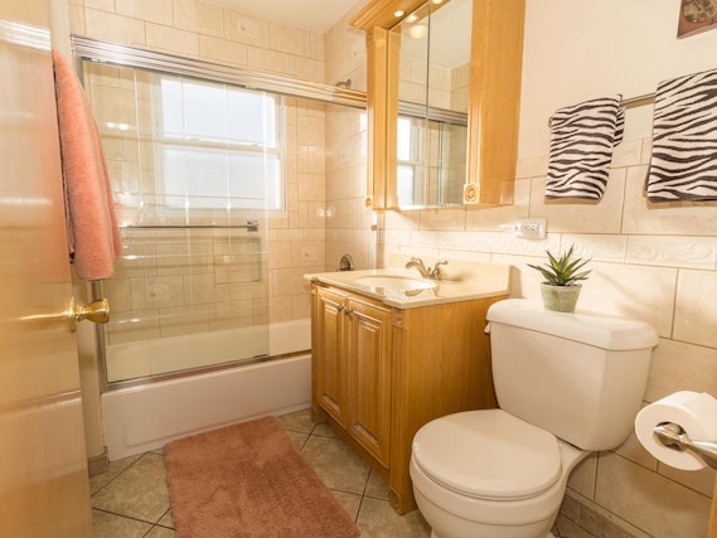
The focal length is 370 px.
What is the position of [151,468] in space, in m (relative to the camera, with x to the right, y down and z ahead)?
(-0.96, 0.92, 1.71)

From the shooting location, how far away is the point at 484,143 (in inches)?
57.9

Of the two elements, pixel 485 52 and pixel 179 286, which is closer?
pixel 485 52

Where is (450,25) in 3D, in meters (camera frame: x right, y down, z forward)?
(0.42, -1.11, 1.70)

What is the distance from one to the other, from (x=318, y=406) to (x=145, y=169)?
70.1 inches

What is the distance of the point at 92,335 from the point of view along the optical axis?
163 cm

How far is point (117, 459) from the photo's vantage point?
175 cm

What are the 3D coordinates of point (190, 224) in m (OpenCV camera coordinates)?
(-1.12, -0.29, 2.45)

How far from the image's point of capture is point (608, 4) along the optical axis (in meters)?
1.20

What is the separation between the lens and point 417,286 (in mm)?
1814

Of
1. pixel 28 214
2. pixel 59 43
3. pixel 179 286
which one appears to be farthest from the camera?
pixel 179 286

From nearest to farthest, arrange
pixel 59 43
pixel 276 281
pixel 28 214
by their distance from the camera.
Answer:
pixel 28 214
pixel 59 43
pixel 276 281

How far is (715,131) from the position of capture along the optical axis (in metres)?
0.94

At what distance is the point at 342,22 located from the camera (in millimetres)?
2562

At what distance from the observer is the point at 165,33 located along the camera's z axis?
7.48 ft

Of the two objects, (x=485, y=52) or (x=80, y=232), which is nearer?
(x=80, y=232)

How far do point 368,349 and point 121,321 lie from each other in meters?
1.58

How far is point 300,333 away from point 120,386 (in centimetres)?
128

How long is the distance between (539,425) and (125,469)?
178cm

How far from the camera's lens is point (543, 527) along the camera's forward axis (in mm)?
1013

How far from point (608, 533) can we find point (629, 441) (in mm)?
349

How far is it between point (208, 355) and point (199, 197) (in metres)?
1.06

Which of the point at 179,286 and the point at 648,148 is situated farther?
the point at 179,286
